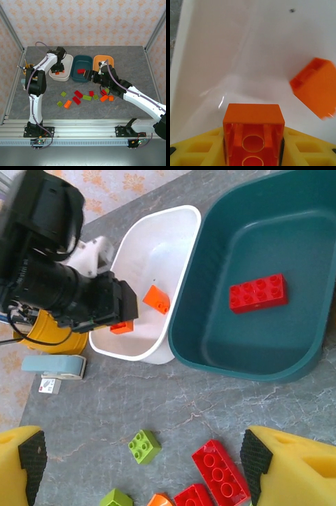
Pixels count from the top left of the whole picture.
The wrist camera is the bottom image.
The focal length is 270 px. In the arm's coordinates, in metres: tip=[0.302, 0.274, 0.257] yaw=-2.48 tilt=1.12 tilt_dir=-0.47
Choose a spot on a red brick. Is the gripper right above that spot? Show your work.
Red brick: at (220, 473)
Spot straight below the gripper: (312, 468)
Gap right in the image ≈ -0.086 m
Gap up in the image ≈ -0.003 m
Image right, in the arm's axes = (cos(yaw), sin(yaw)) = (cos(-2.48), sin(-2.48)) = (-0.789, -0.614)
Image up, in the arm's axes = (-sin(yaw), cos(yaw)) = (0.614, -0.789)
Move = gap right × image right + gap up × image up = -0.086 × (-0.789, -0.614) + (-0.003) × (0.614, -0.789) = (0.066, 0.055) m
Goal = tip + move = (0.302, 0.274) + (0.066, 0.055) = (0.368, 0.329) m
Distance to move = √(0.066² + 0.055²) = 0.086 m
Lined up (within 0.02 m)? 0.086 ≥ 0.02, so no
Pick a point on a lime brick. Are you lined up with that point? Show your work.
Lime brick: at (144, 446)
Spot straight below the gripper: (312, 468)
Gap right in the image ≈ -0.184 m
Gap up in the image ≈ 0.032 m
Image right, in the arm's axes = (cos(yaw), sin(yaw)) = (cos(-2.48), sin(-2.48)) = (-0.789, -0.614)
Image up, in the arm's axes = (-sin(yaw), cos(yaw)) = (0.614, -0.789)
Move = gap right × image right + gap up × image up = -0.184 × (-0.789, -0.614) + 0.032 × (0.614, -0.789) = (0.165, 0.088) m
Goal = tip + move = (0.302, 0.274) + (0.165, 0.088) = (0.467, 0.362) m
Distance to move = √(0.165² + 0.088²) = 0.187 m
Lined up (within 0.02 m)? 0.187 ≥ 0.02, so no
